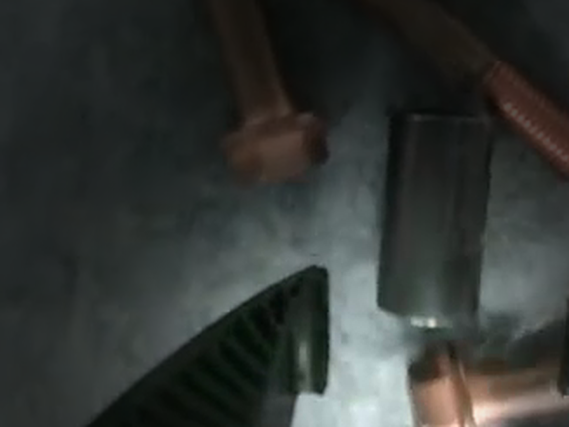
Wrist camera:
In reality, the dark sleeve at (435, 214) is 1.7 cm wide.
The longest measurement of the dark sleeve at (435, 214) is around 3.6 cm.
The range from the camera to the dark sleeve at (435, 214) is 12.6 cm.
